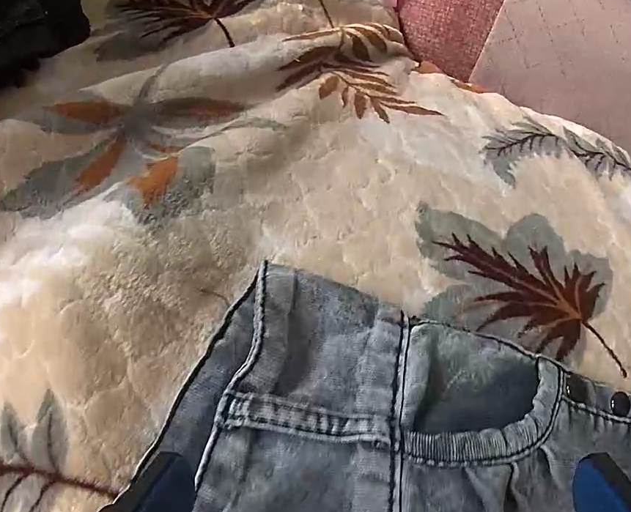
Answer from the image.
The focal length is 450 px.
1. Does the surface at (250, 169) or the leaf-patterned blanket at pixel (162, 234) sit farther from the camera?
the surface at (250, 169)
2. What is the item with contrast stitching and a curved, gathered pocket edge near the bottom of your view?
A denim garment.
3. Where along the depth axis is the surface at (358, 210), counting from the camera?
25.1 cm
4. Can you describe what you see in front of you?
I see a grey-blue denim garment lying on a soft cream blanket printed with leaves, with the tips of my gripper at the bottom edge and some pink fabric at the top right.
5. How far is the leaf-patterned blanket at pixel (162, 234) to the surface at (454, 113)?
25.7 cm
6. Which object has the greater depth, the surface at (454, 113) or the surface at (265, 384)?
the surface at (454, 113)
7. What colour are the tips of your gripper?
They are dark blue and black.
